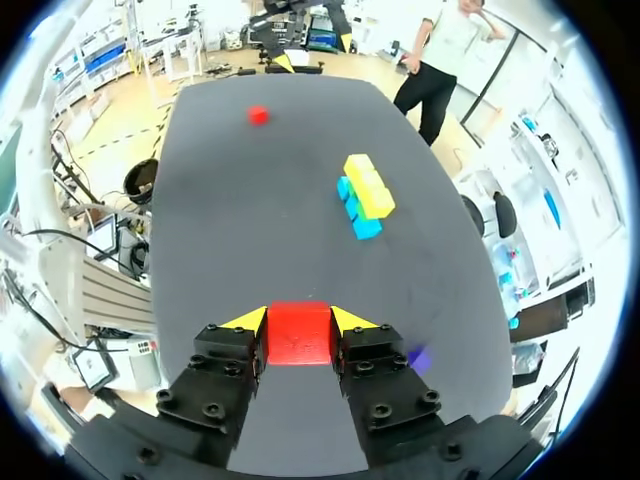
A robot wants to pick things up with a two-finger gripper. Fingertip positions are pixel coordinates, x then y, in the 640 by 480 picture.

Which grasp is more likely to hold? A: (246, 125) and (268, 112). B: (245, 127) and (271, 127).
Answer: A

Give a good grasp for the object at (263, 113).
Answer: [[246, 119], [271, 118]]

